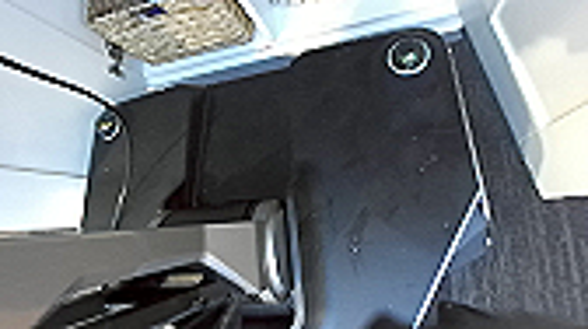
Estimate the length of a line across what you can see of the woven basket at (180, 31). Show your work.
Real size ≈ 34.3 cm
Edges: (96, 31), (253, 31)
Apparent size = 253 - 96 = 157 px
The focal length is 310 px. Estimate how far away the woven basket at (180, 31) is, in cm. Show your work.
Distance = focal length * real size / apparent size = 310 * 34.3 / 157 = 67.7 cm
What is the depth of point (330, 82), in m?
0.47
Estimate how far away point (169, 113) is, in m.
0.56
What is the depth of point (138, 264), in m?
0.20
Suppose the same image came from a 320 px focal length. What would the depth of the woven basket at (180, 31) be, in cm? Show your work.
Distance = focal length * real size / apparent size = 320 * 34.3 / 157 = 69.9 cm
